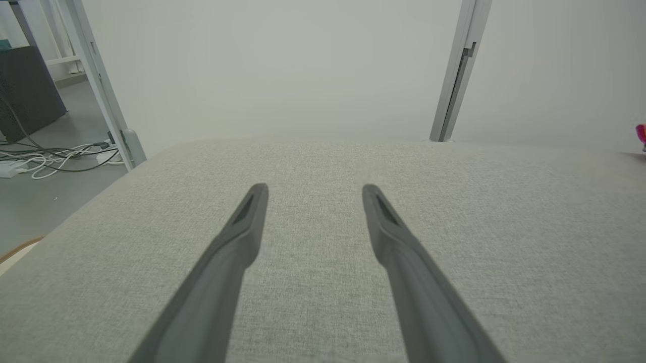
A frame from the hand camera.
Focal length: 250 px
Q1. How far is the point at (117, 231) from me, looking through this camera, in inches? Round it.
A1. 10

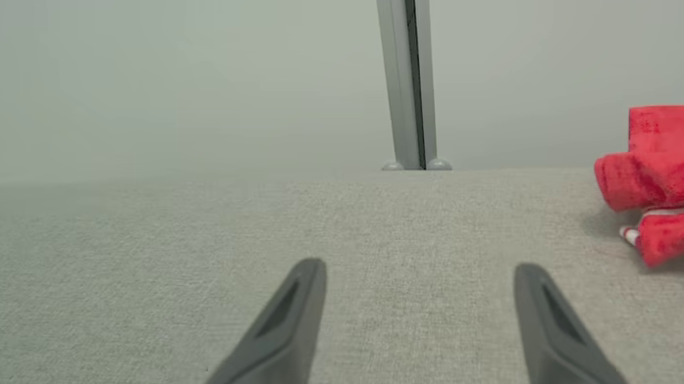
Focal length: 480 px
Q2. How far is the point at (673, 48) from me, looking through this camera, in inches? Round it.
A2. 22

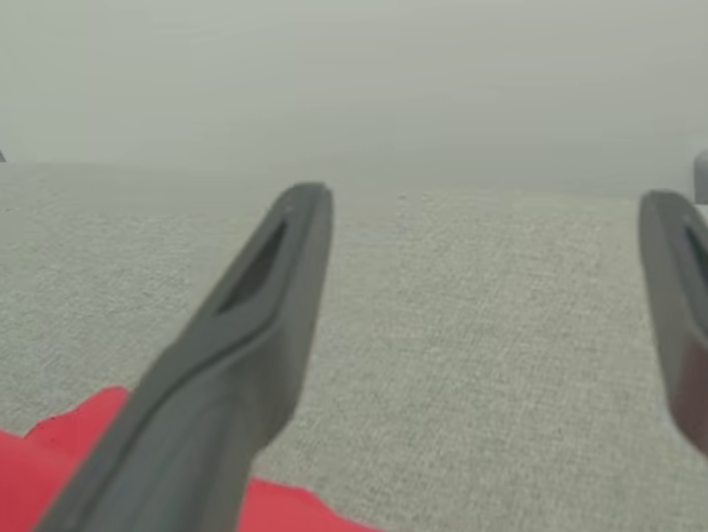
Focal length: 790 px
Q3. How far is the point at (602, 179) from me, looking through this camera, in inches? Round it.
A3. 27

